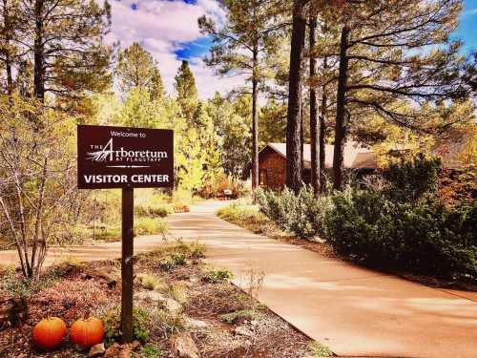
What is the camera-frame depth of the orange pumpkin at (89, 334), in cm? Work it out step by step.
Edges: (69, 332), (104, 332)
True size across the view ~ 29.6 cm
Size in the image = 104 - 69 = 35 px
Focal length ~ 320 px
Depth = focal length * true size / size in the image = 320 * 29.6 / 35 = 270.6 cm
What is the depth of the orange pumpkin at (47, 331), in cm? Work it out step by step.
Edges: (31, 333), (66, 333)
True size across the view ~ 29.2 cm
Size in the image = 66 - 31 = 35 px
Depth = focal length * true size / size in the image = 320 * 29.2 / 35 = 267.0 cm
